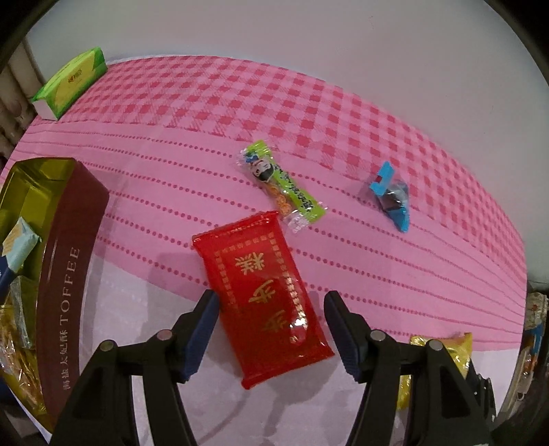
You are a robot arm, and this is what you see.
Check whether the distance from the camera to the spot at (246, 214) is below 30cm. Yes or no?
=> yes
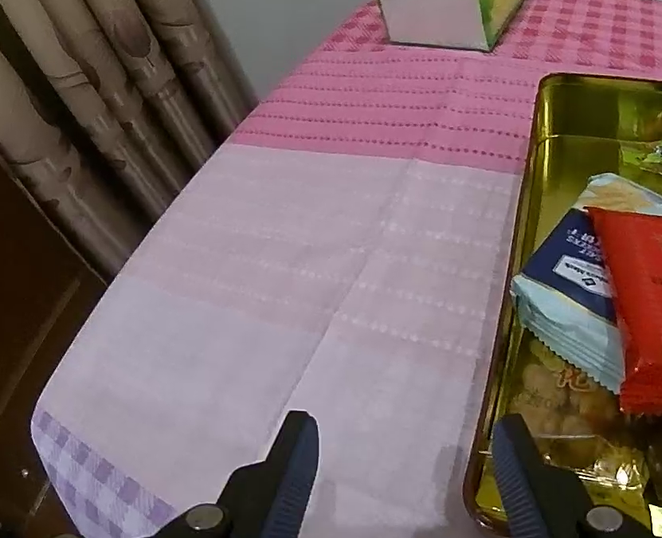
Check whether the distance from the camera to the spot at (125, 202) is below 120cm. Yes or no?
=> yes
